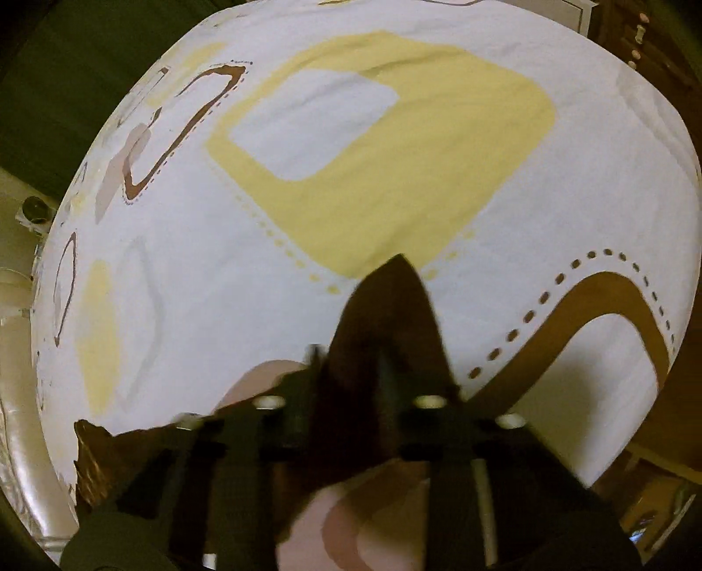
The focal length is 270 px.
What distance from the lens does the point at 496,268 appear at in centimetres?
10.4

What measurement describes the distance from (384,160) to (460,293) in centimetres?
8.2

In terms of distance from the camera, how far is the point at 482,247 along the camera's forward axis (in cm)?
10.8

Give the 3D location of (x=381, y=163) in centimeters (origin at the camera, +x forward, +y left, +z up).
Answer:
(13.6, -1.7, 6.6)

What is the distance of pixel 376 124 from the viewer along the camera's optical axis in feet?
0.47

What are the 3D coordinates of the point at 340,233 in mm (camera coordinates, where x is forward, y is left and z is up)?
(133, 5, 25)

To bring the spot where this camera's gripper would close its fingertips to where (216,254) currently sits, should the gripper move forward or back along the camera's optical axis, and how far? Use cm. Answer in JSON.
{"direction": "forward", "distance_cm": 2.6}

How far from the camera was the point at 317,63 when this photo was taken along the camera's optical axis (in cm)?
18.0

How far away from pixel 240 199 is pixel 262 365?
4.21 inches

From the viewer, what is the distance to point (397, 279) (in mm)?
119

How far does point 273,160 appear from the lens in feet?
0.53

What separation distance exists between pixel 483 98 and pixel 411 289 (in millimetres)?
133

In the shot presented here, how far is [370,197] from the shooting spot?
0.13 metres

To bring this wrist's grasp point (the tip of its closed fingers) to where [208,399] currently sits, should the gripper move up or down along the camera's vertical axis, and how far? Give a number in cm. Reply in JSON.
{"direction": "down", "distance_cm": 3.1}

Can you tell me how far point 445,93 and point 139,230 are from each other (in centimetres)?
29.0

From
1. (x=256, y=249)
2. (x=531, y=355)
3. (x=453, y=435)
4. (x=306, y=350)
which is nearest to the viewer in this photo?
(x=453, y=435)

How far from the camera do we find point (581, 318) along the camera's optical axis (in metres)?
0.09

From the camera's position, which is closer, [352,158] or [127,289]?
[352,158]

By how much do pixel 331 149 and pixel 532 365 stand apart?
0.511 ft

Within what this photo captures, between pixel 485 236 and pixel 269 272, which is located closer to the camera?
pixel 485 236

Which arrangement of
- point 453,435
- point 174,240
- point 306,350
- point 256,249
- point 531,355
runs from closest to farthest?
point 453,435, point 531,355, point 306,350, point 256,249, point 174,240

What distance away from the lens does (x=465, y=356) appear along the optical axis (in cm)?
10.1

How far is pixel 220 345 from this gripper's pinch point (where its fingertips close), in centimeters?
7.6

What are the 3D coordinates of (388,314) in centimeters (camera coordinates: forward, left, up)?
(11.6, -1.6, -1.3)

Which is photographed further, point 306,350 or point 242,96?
point 242,96

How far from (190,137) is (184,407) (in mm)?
254

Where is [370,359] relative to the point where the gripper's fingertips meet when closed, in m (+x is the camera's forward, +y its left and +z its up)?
(-0.018, -0.007, 0.005)
